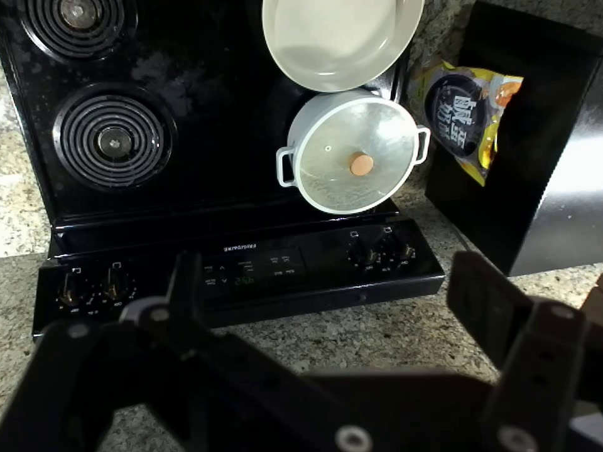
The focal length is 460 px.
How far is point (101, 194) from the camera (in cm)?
91.6
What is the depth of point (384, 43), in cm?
84.0
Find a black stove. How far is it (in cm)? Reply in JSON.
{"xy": [215, 125], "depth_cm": 87.8}
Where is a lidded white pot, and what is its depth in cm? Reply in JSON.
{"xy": [320, 182], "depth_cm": 87.6}
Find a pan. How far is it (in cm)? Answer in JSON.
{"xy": [340, 38], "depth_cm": 82.2}
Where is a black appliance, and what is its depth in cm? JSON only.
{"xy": [503, 206], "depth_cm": 90.6}
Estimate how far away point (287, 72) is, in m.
0.79
